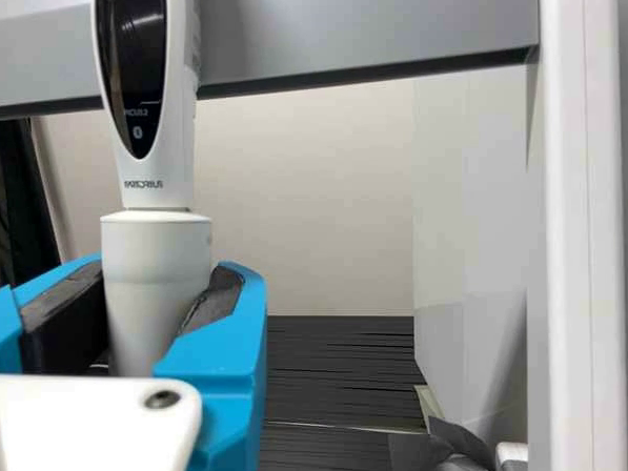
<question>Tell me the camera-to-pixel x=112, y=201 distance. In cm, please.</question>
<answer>89.8</answer>
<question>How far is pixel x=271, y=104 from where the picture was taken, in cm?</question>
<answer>78.1</answer>
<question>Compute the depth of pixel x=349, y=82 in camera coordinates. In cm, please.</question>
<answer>16.9</answer>
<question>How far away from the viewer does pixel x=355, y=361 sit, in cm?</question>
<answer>59.8</answer>
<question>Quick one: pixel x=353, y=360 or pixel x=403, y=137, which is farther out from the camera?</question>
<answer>pixel x=403, y=137</answer>
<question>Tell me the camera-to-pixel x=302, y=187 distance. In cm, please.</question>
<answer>80.2</answer>
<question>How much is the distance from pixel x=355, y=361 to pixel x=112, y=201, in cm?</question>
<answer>58.6</answer>
